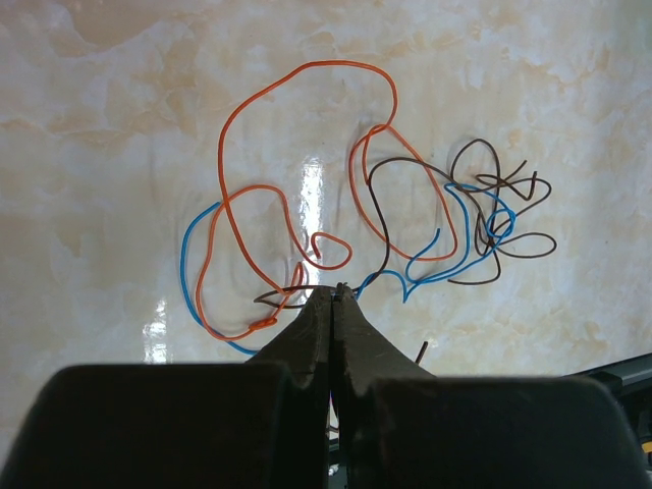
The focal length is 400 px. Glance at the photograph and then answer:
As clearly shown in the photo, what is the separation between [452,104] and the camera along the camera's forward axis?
26.0 cm

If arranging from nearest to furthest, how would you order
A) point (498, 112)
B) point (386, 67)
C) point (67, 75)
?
point (67, 75) < point (386, 67) < point (498, 112)

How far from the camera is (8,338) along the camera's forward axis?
17.9cm

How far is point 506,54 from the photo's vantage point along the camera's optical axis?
272 millimetres

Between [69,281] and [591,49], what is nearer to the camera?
[69,281]

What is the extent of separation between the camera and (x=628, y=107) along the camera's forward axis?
13.33 inches

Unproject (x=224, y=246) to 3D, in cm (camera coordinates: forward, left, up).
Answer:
(21.3, 5.7, 0.0)

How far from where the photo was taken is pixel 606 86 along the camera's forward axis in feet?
1.056

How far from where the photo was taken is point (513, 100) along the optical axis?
28.2cm

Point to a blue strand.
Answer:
(183,260)

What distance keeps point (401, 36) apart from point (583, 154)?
19.5cm

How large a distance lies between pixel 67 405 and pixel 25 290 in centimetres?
18.8

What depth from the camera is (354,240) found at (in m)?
0.247

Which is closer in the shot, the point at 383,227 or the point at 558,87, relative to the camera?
the point at 383,227

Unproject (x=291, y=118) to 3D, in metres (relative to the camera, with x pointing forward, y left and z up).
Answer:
(0.217, 0.021, 0.069)

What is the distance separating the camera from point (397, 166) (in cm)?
25.1

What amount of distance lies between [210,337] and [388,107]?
0.557 feet

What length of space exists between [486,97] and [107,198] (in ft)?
0.792
